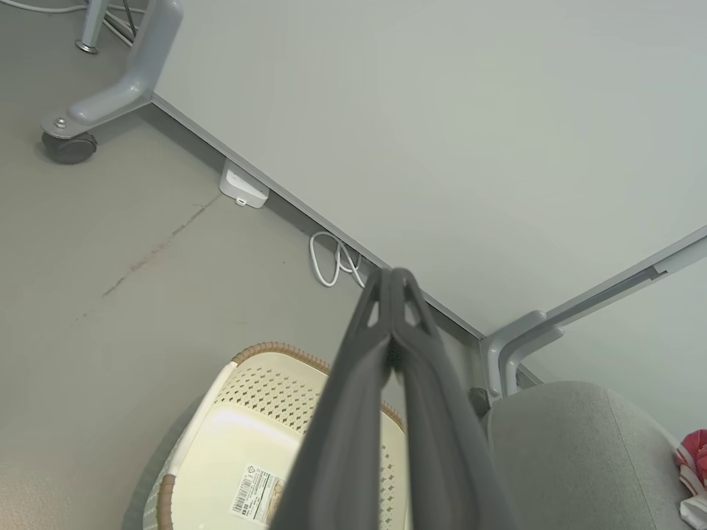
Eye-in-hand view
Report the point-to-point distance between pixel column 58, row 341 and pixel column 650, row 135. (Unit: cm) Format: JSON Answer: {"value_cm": 91.0}
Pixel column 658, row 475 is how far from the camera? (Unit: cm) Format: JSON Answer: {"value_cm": 45.2}
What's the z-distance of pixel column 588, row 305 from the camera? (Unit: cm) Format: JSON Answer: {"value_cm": 79.2}
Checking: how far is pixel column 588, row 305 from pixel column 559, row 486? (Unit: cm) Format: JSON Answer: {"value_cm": 45.7}
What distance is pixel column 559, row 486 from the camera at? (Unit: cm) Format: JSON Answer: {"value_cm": 49.4}
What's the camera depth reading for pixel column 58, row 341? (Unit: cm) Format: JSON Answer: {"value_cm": 46.3}
